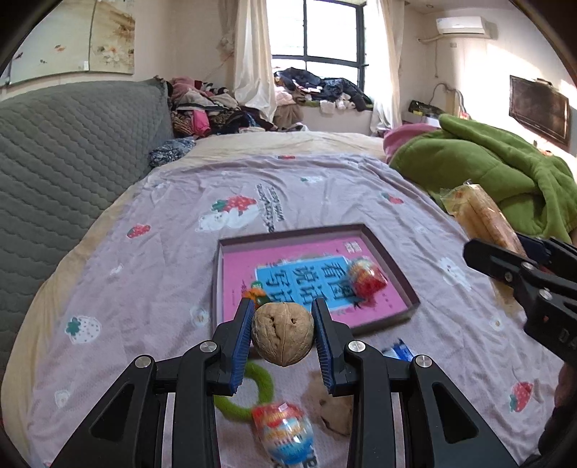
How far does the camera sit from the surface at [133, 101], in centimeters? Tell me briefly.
The depth of the surface at [133, 101] is 82.4cm.
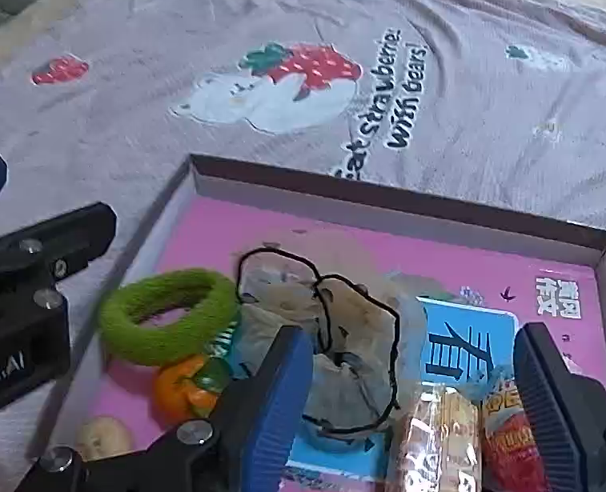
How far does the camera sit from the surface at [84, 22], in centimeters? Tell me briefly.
The depth of the surface at [84, 22] is 53.3cm.
